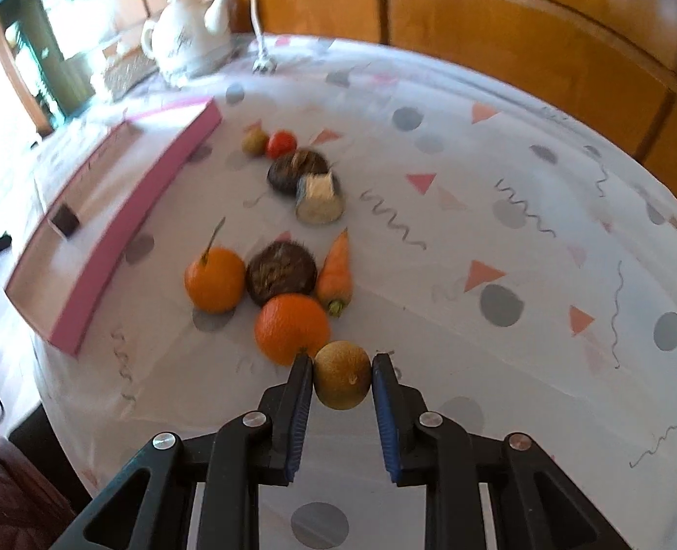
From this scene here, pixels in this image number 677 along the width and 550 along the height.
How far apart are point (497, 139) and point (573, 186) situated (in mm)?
84

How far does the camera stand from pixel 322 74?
0.293 metres

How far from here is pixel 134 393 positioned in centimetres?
15.5

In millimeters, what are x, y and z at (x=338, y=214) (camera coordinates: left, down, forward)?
(0, -43, 210)

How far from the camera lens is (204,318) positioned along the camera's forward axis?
18.2 centimetres

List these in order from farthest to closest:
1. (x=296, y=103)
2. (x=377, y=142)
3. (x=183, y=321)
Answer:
1. (x=296, y=103)
2. (x=377, y=142)
3. (x=183, y=321)

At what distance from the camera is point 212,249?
0.568 feet

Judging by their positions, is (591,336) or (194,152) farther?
(194,152)

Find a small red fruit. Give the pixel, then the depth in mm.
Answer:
[281,144], 237 mm

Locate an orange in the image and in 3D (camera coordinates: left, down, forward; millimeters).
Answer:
(292, 328), at (23, 26, 144)

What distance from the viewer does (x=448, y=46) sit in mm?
290

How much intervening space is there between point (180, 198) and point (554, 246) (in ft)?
1.054

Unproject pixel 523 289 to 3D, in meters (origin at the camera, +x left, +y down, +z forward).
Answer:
(-0.126, 0.009, 0.177)

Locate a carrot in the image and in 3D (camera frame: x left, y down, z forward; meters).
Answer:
[335, 272], at (0.002, -0.001, 0.176)

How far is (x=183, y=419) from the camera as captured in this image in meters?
0.147

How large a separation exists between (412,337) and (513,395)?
0.073 m

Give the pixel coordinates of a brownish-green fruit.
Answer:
(342, 380)

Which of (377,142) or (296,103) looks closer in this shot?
(377,142)

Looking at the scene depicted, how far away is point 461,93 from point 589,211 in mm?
191

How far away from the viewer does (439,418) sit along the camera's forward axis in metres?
0.073

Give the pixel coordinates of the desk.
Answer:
(494,214)

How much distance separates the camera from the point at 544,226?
0.662ft
